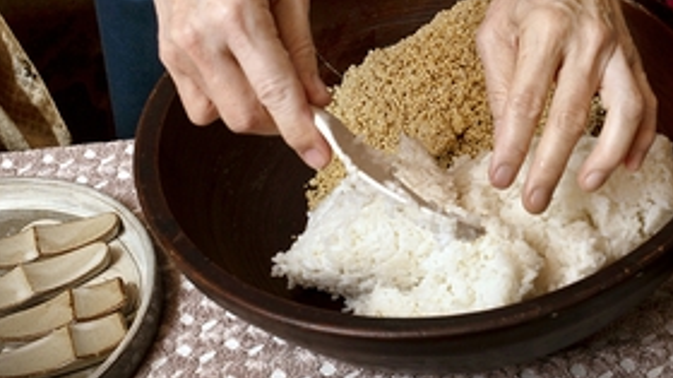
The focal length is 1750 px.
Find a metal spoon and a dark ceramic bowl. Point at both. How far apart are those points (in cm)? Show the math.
Metal spoon: at (380, 172), depth ~ 108.3 cm
Dark ceramic bowl: at (270, 205), depth ~ 119.0 cm
Offset in the image plane ~ 8.5 cm
Depth offset = 119.0 - 108.3 = 10.7 cm
Total distance = sqrt(offset in the image plane**2 + depth offset**2) = sqrt(8.5**2 + 10.7**2) = 13.7 cm
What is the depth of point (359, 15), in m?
1.258
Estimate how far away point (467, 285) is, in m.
1.053
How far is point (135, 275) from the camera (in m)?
1.152
